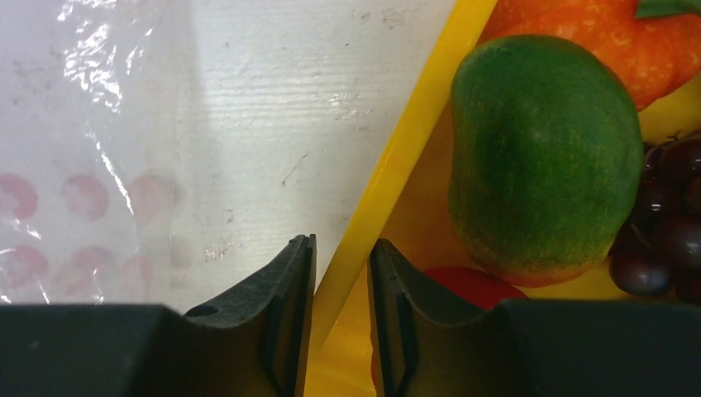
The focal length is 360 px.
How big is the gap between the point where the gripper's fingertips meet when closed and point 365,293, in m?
0.052

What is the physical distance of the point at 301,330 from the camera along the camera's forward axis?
11.4 centimetres

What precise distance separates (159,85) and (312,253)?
4.82 inches

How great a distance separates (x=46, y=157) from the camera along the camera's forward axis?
19.0 cm

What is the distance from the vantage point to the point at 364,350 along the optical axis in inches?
7.65

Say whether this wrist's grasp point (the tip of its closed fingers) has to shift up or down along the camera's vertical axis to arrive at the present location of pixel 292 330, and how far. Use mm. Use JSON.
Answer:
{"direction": "down", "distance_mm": 17}

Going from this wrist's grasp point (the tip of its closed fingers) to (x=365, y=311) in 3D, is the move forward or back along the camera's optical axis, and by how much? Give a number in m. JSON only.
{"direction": "forward", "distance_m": 0.041}

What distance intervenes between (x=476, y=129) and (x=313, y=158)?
0.094 meters

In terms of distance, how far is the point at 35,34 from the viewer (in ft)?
0.583

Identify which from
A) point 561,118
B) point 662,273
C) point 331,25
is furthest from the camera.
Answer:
point 331,25

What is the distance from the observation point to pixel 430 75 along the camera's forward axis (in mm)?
121

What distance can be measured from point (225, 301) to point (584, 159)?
0.103 m

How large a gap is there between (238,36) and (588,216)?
0.167 m

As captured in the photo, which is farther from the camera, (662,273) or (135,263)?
(135,263)

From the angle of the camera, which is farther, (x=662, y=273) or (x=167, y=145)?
(x=167, y=145)

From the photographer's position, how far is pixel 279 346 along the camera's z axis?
0.255 feet

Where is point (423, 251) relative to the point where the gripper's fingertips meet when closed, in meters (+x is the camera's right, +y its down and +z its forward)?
(0.041, 0.008, 0.029)

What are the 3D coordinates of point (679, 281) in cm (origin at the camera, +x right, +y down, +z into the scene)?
(13.1, 3.3, 14.0)

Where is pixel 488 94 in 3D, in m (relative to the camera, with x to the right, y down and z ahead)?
(0.043, -0.032, 0.110)

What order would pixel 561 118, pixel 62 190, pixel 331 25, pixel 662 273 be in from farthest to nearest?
pixel 62 190
pixel 331 25
pixel 662 273
pixel 561 118

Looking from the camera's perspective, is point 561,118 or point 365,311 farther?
point 365,311

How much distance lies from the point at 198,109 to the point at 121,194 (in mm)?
65

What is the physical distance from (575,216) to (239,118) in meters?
0.153

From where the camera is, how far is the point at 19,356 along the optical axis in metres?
0.030

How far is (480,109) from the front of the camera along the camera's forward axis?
11.2 centimetres

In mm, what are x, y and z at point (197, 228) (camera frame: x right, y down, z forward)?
(-82, 17, 196)

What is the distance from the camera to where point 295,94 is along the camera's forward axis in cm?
18.1
